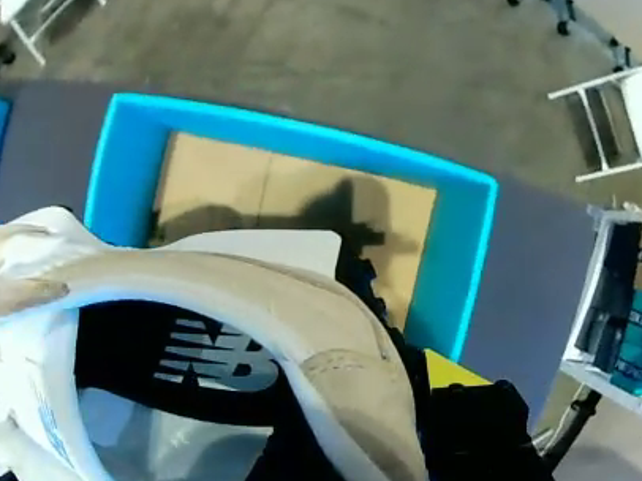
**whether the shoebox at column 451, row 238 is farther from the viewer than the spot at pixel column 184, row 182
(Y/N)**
N

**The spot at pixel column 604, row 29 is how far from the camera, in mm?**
1047 mm

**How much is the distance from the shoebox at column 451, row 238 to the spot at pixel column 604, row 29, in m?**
1.936 m

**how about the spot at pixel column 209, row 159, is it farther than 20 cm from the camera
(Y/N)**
Y

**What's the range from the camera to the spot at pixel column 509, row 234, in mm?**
426 mm

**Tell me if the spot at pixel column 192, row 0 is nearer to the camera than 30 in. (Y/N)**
N

